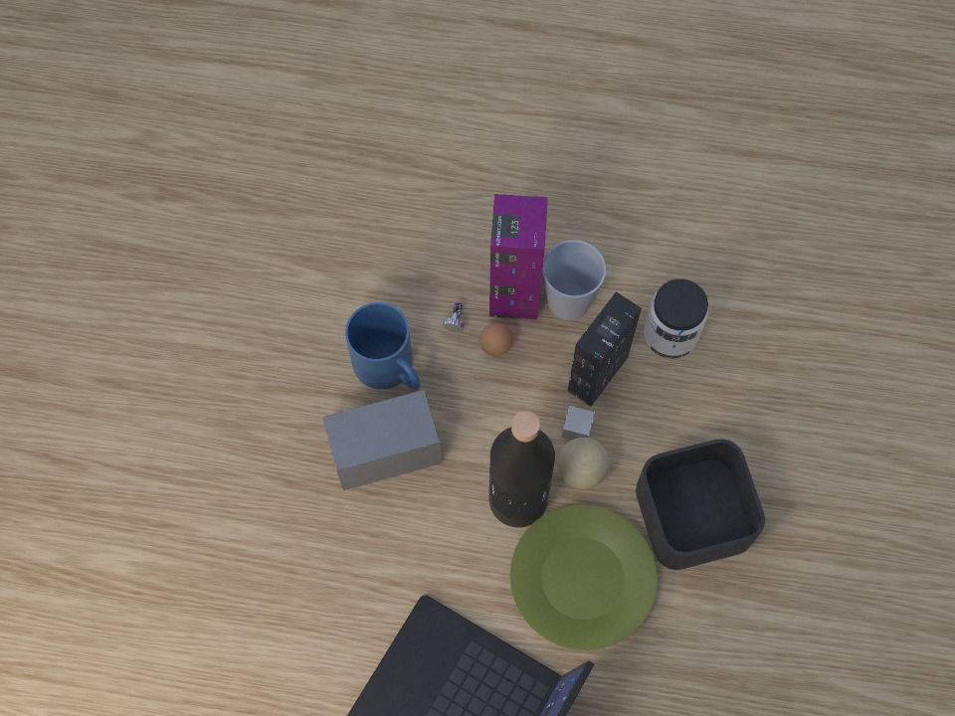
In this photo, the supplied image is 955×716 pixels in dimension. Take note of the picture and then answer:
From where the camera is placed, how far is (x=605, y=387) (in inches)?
71.45

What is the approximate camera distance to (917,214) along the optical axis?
1.915m

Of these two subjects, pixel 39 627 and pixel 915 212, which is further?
pixel 915 212

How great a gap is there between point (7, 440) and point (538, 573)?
718 mm

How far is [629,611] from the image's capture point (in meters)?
1.698

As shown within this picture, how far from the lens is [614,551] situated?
1.733 m

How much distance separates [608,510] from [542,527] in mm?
87

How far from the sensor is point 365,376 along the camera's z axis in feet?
5.857

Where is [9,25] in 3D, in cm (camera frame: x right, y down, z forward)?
(-69.8, -49.6, 203.2)

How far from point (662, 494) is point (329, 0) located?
89.7cm

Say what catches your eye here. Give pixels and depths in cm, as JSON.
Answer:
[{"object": "jar", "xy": [675, 318], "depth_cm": 173.9}, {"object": "ball", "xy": [495, 339], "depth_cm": 179.8}]

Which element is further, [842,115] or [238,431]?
[842,115]

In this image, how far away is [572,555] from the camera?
1.731 meters

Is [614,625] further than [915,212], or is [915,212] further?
[915,212]

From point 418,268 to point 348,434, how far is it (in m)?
0.298

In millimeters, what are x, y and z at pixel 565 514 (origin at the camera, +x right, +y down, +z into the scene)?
(112, 200, 1740)

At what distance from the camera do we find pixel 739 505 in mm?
1756

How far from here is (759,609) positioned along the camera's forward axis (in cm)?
171.0
